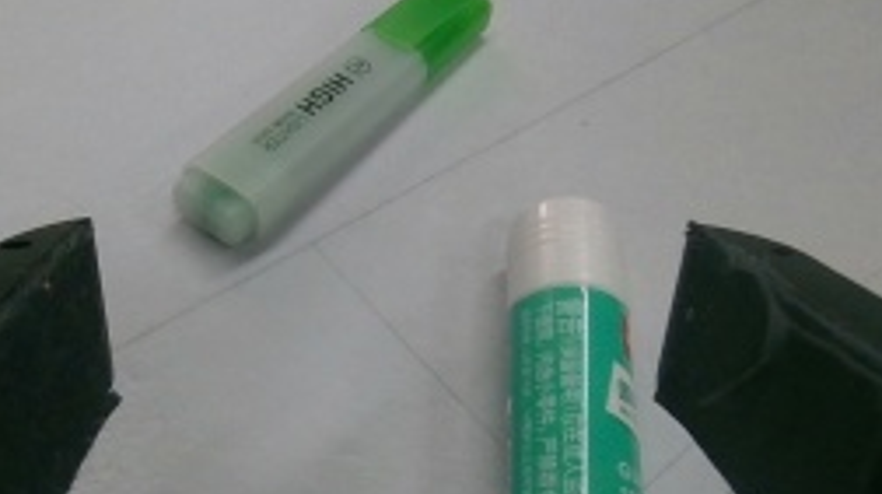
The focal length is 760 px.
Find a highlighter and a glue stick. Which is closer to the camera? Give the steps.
Highlighter: pixel (337, 110), depth ~ 19.5 cm
Glue stick: pixel (579, 429), depth ~ 13.8 cm
Comparison: 13.8 < 19.5
Closer: glue stick
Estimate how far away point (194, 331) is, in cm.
17.1
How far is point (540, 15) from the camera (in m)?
0.248
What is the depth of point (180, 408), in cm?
16.0
